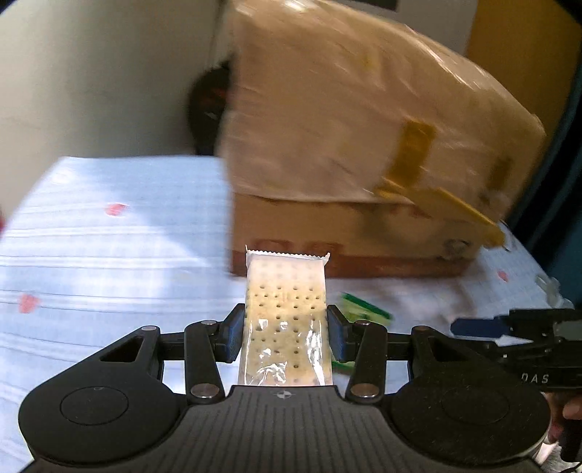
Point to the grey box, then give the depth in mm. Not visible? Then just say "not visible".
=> not visible
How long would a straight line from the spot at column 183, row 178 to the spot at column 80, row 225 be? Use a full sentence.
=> A string stretched from the spot at column 183, row 178 to the spot at column 80, row 225 would measure 151 mm.
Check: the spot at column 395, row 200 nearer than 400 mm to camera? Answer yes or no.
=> Yes
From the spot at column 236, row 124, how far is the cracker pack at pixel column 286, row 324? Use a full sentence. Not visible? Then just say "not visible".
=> The straight-line distance between the spot at column 236, row 124 and the cracker pack at pixel column 286, row 324 is 112 mm.
